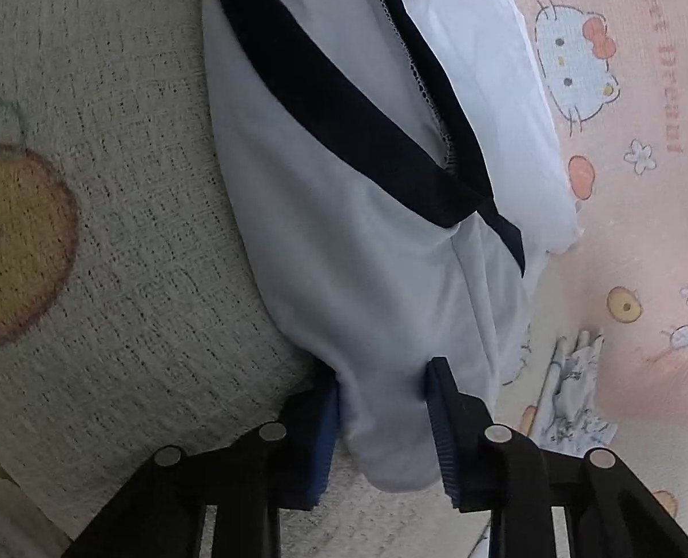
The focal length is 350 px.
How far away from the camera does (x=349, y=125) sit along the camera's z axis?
98 millimetres

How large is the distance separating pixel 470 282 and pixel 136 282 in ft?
0.393

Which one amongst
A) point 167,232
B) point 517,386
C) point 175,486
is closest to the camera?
point 175,486

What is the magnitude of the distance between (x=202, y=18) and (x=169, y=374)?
107 millimetres

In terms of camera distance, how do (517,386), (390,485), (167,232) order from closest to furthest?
1. (167,232)
2. (390,485)
3. (517,386)

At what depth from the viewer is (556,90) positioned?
0.410 m

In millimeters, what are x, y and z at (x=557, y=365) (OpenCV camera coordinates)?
(229, 98, 325)

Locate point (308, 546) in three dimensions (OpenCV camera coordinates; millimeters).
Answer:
(-18, 105, 110)

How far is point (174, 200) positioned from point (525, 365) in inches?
11.06

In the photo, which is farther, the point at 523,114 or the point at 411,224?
the point at 523,114

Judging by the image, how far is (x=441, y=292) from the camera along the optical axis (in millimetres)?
126

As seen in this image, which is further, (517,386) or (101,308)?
(517,386)

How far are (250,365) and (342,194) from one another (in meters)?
0.057

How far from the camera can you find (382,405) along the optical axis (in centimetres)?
11.3

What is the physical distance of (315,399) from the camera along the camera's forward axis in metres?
0.094

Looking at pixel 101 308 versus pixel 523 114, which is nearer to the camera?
pixel 101 308

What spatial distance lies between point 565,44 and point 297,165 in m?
0.557

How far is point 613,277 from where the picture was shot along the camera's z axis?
0.498 meters

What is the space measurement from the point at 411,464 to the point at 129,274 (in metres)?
0.113

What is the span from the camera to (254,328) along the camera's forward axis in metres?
0.103

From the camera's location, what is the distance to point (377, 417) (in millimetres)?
114

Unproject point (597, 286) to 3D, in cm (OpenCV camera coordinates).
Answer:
(43.7, 1.8, 49.8)

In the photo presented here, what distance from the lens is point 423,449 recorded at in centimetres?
11.8
